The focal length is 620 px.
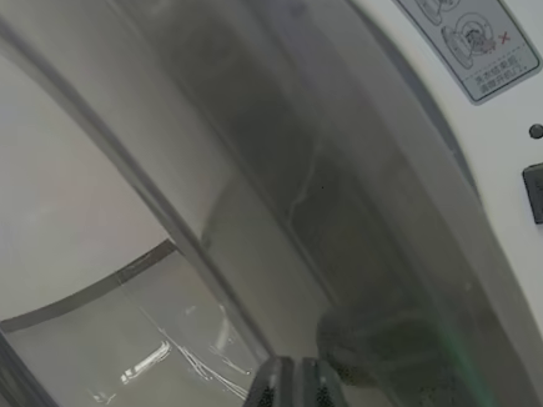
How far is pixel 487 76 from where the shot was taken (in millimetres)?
185

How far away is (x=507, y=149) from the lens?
19.0 cm

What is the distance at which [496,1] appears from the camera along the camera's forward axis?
0.174 m

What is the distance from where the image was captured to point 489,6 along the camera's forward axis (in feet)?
0.577
